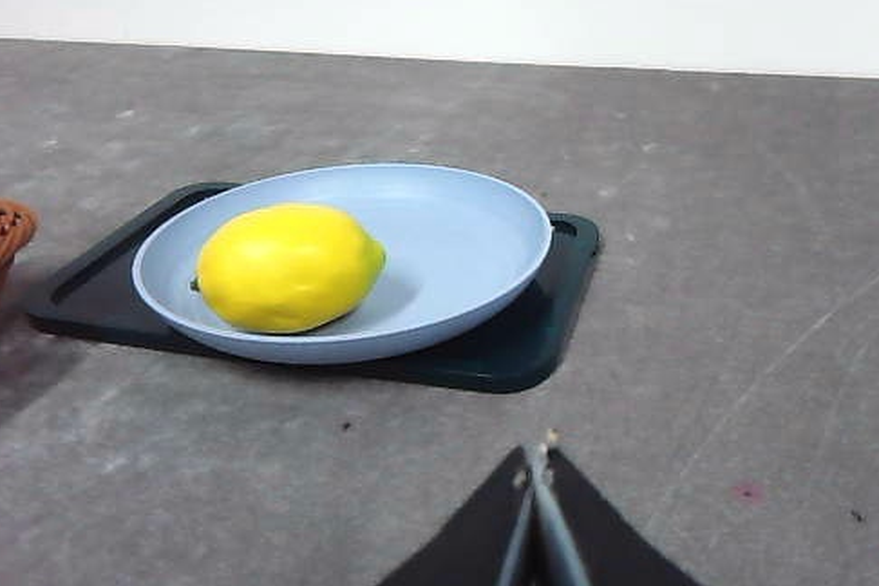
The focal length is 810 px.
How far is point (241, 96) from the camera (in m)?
0.695
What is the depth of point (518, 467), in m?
0.120
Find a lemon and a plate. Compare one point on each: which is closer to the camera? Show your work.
Lemon: at (290, 266), depth ≈ 34.2 cm
Plate: at (467, 232), depth ≈ 45.1 cm
Comparison: 34.2 < 45.1
Answer: lemon
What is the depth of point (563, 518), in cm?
10.3
